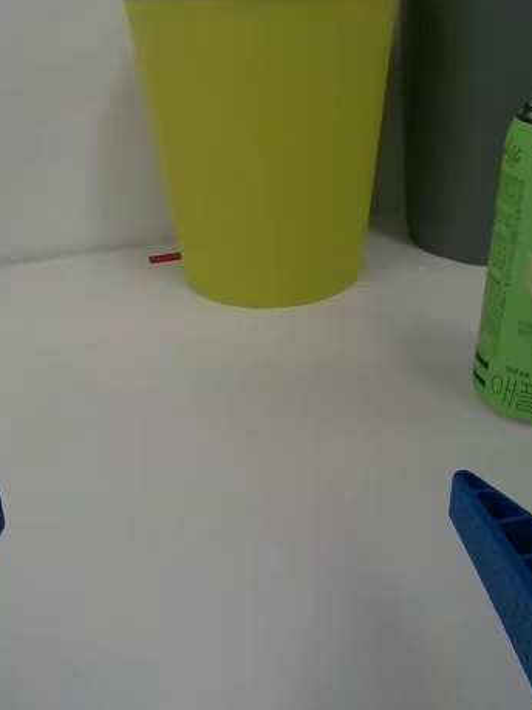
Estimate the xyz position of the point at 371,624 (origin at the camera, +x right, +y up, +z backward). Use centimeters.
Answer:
(4.1, -10.4, -24.2)

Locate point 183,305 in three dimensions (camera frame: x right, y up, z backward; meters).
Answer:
(-0.068, 0.041, -0.496)

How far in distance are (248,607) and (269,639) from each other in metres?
0.02

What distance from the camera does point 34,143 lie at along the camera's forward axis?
1.754 feet

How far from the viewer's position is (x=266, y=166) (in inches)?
16.28

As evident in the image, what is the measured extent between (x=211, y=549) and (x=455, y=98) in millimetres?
379

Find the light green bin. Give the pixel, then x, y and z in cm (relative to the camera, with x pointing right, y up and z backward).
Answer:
[268, 132], at (0.1, 14.9, -39.8)

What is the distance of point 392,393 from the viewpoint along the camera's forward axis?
0.38m

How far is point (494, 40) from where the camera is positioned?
0.42 metres

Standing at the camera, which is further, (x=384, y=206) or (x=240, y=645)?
(x=384, y=206)

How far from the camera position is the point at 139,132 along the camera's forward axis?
55.2 cm

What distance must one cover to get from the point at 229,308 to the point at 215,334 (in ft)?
0.14

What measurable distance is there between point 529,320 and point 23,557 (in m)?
0.27

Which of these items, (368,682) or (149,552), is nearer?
(368,682)

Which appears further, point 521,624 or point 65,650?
point 65,650

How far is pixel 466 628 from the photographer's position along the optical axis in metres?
0.24

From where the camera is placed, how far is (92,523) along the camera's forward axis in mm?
297

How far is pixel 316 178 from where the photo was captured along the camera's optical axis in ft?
1.40
